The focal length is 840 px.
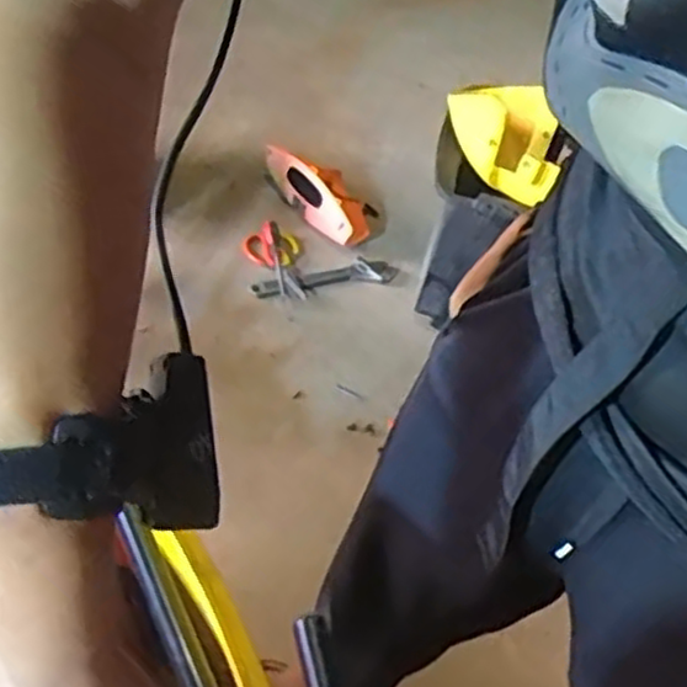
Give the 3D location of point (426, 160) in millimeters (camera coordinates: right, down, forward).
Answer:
(192, -428, 1977)

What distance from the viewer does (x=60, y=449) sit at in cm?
27.2

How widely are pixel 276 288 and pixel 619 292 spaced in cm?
117.4

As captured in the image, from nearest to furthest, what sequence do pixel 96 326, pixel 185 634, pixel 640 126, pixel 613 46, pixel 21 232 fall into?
pixel 613 46
pixel 640 126
pixel 21 232
pixel 96 326
pixel 185 634

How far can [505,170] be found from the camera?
1347 millimetres

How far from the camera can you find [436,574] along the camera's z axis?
612 millimetres

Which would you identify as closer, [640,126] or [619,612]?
[640,126]

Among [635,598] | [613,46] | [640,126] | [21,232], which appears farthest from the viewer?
[635,598]

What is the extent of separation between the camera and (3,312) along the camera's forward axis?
257 millimetres

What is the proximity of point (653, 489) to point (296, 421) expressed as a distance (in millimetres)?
978

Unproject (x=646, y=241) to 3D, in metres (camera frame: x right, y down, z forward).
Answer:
(0.127, -0.043, 0.367)

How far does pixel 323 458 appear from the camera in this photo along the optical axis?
1.298 m

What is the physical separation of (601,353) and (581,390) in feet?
0.064

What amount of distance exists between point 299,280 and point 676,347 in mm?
1239

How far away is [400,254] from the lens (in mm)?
1686

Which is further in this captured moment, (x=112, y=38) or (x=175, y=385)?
(x=175, y=385)

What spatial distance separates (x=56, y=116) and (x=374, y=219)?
1.609m

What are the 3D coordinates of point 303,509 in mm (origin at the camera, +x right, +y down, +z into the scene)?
(-59, 242, 1224)

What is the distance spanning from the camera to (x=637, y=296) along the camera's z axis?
1.221ft

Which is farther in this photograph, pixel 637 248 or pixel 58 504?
pixel 637 248

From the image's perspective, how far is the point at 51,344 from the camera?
0.874ft

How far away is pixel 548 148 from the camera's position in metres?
1.433

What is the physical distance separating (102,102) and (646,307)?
0.237 metres
